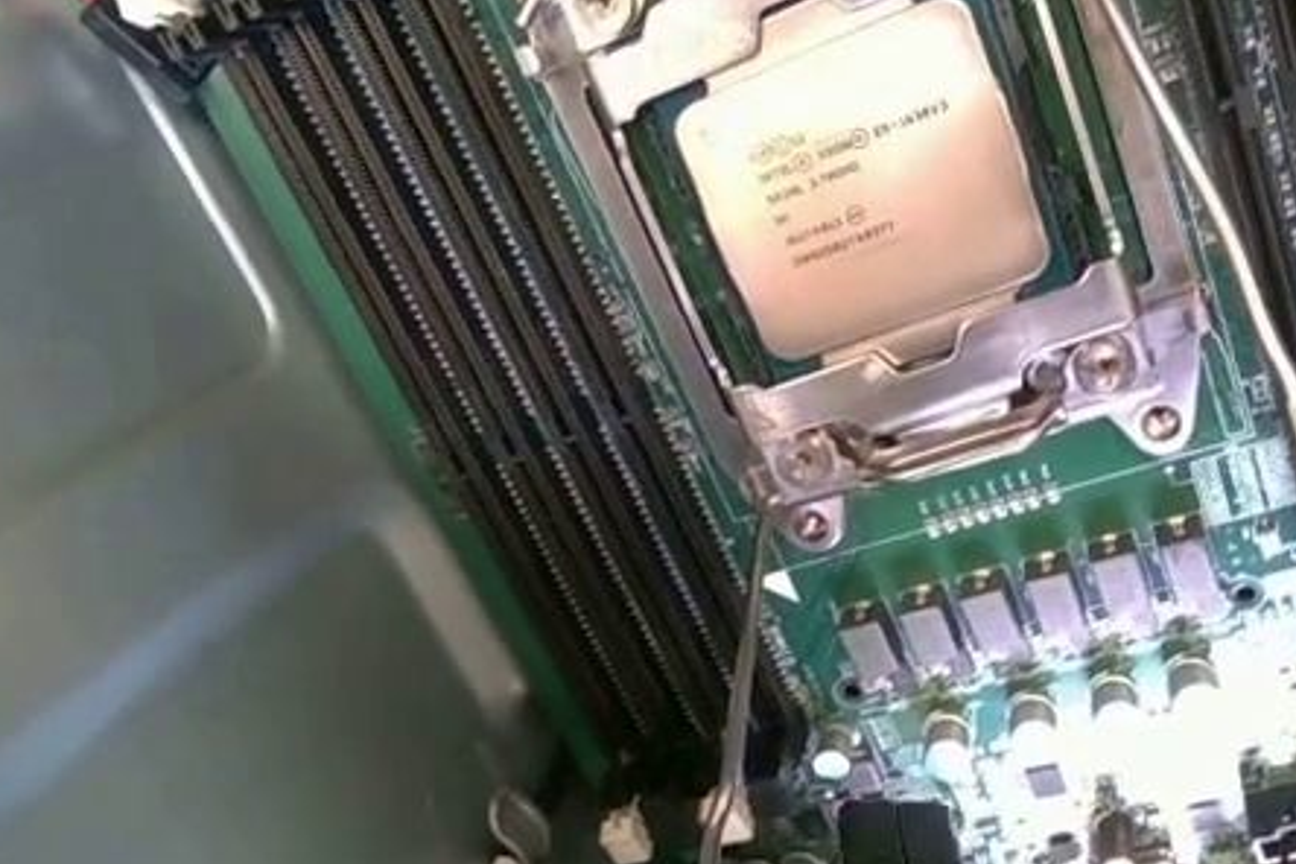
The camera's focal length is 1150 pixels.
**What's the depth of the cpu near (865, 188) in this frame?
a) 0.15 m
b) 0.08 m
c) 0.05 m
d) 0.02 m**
a

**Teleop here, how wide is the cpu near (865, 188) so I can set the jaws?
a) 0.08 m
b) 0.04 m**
b

